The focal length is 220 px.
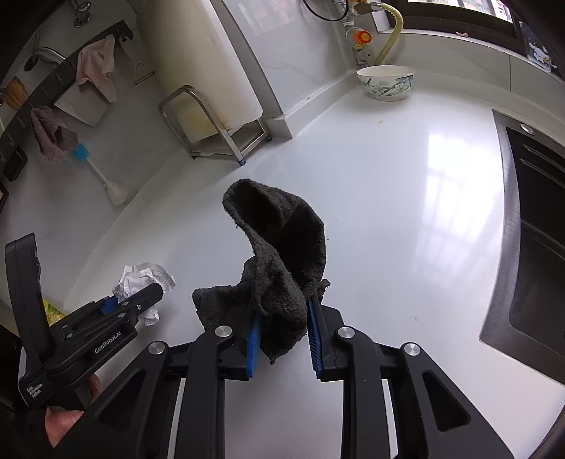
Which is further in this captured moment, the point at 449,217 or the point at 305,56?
the point at 305,56

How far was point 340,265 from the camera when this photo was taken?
0.587 ft

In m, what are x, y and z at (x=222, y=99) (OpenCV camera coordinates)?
(-0.081, -0.189, 0.239)

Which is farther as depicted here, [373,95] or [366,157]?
[373,95]

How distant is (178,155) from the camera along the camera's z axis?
45.0cm

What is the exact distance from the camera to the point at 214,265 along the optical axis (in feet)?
0.774

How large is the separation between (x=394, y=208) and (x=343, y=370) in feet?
0.562

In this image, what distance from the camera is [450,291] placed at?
0.127m

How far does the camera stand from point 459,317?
4.45 inches

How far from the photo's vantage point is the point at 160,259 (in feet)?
0.946

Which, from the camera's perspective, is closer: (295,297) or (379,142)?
(295,297)

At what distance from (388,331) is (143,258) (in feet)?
1.178

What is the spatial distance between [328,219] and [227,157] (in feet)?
0.827

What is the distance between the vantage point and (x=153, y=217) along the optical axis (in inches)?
14.93

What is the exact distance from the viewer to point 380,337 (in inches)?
5.23

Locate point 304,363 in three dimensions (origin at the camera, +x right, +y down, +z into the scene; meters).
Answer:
(0.016, 0.091, 0.143)

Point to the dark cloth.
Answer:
[279, 258]

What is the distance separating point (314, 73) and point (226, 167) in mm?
255
